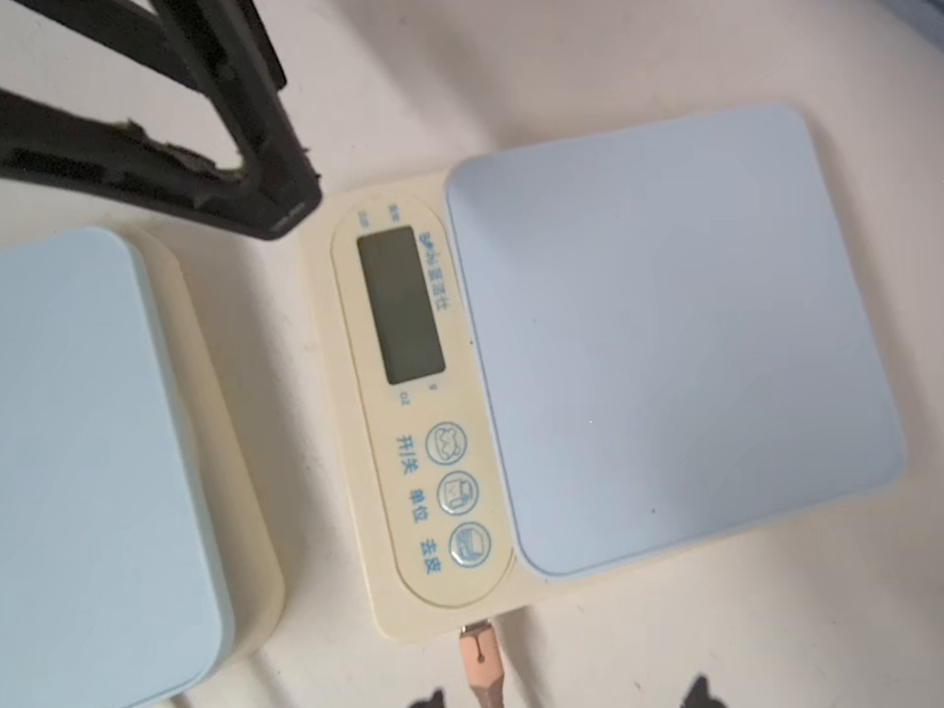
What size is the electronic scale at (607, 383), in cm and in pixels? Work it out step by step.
Actual size ≈ 17.3 cm
Edge pixels: (341, 427), (856, 286)
Size in pixels = √((856 - 341)² + (427 - 286)²) = 534 px
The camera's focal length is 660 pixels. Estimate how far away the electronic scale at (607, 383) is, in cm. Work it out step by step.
Depth = focal length · actual size / size in pixels = 660 · 17.3 / 534 = 21.4 cm
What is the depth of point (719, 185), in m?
0.22
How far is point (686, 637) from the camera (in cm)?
22.4
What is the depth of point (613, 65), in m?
0.26
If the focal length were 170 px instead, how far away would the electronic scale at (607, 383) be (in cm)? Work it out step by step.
Depth = focal length · actual size / size in pixels = 170 · 17.3 / 534 = 5.5 cm
